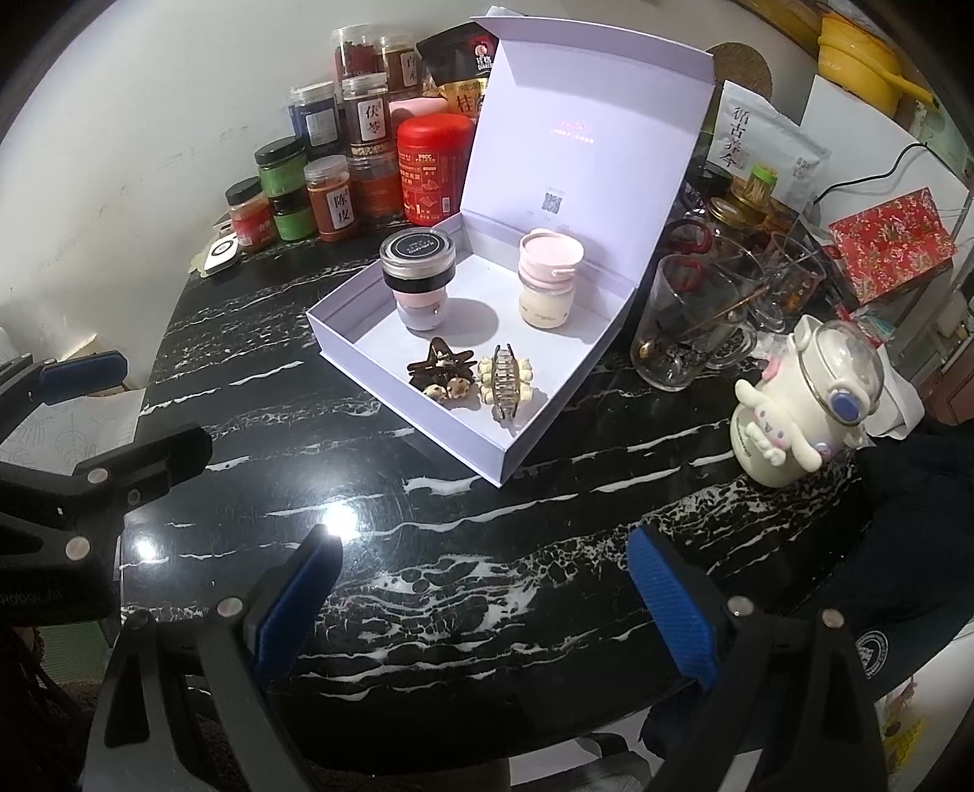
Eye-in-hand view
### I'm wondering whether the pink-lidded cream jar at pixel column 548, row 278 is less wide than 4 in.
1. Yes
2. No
1.

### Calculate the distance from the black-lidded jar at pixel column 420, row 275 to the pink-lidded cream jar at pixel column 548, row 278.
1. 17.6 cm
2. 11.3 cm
2.

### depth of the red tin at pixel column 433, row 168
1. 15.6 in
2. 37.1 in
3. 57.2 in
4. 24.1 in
1.

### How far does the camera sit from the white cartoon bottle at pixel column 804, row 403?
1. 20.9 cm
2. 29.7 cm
1.

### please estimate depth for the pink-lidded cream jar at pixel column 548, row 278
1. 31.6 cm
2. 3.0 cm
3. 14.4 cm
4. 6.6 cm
1.

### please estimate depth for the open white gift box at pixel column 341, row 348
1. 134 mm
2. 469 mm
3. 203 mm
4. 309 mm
4.

